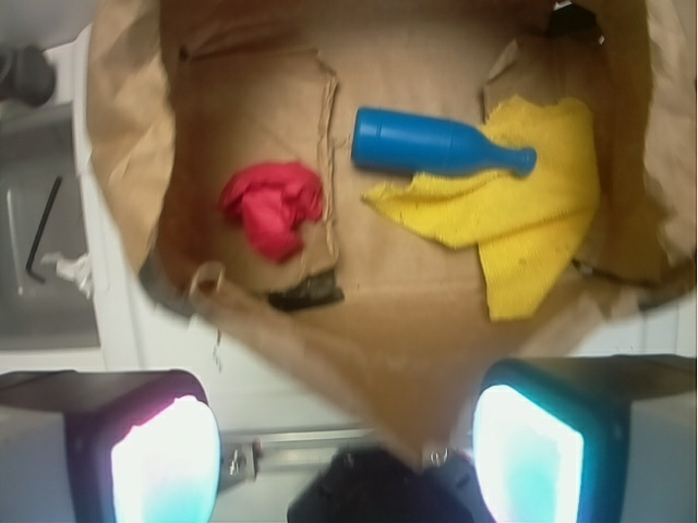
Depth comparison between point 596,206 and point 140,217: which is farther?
Point 596,206.
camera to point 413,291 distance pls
Around 25.3 cm.
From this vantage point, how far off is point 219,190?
Around 25.2 cm.
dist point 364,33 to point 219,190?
Around 14.8 cm.
